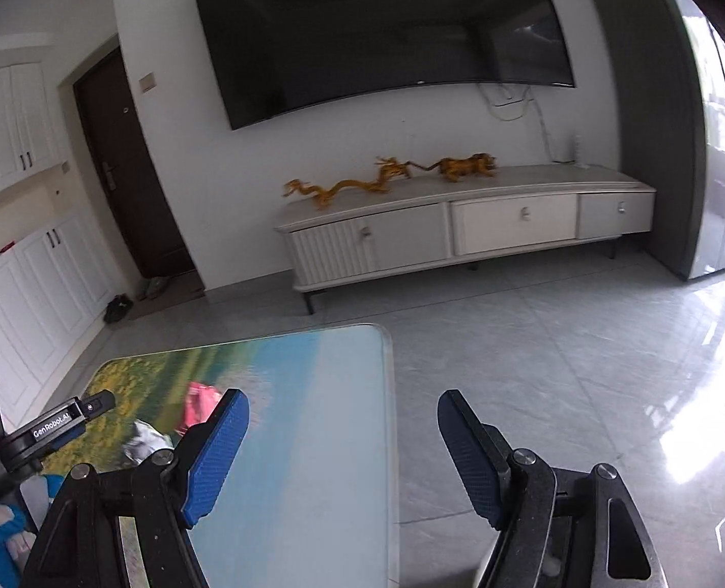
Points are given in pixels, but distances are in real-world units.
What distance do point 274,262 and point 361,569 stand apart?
1.447 metres

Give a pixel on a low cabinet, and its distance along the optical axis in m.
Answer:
[450, 234], 1.146 m

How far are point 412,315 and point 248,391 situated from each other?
88.3 centimetres

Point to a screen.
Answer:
(378, 35)

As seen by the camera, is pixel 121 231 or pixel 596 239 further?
pixel 121 231

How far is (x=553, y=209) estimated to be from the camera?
1.081m

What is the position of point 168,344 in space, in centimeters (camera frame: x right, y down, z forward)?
(-98.2, 24.5, 135.8)

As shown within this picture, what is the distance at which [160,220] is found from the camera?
6.339 feet

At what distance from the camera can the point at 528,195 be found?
3.468 feet

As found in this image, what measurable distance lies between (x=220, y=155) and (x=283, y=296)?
29.17 inches

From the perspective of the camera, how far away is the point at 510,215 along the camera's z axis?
1104 mm

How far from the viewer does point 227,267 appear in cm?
151.2

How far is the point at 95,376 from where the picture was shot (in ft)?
1.451

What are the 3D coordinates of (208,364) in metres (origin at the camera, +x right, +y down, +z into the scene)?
(-0.223, 0.101, 0.410)

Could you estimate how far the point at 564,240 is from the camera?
1.154 m

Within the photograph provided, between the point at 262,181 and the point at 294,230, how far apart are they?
14.37 inches

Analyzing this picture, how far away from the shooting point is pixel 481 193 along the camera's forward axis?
1.060 meters

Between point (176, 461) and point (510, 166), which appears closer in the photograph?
point (176, 461)
